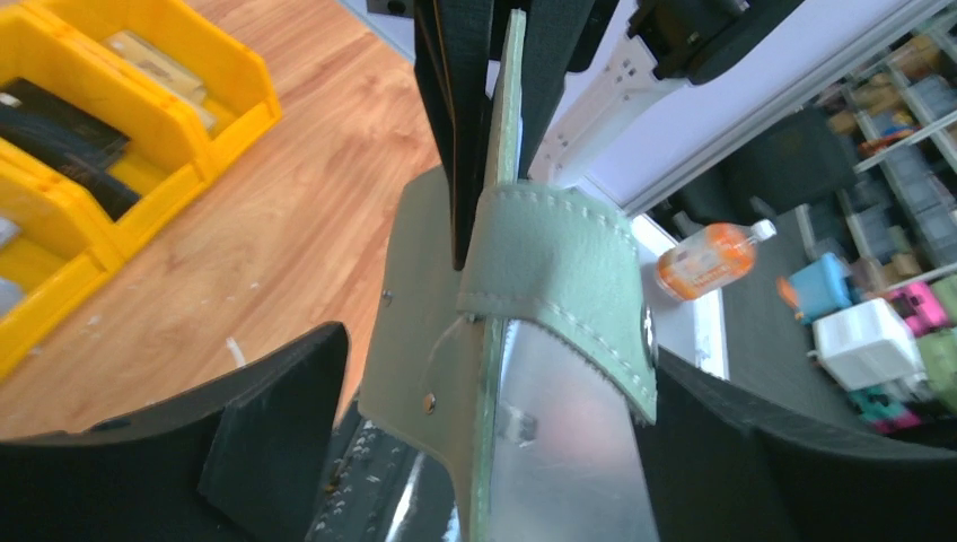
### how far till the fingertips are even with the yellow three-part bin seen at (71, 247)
About 16.4 centimeters.

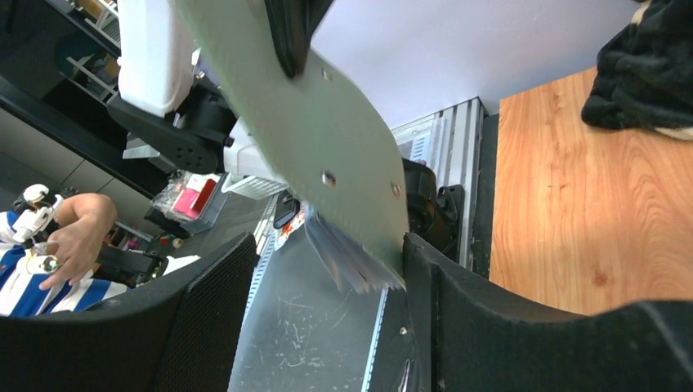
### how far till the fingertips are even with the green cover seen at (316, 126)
About 2.3 centimeters.

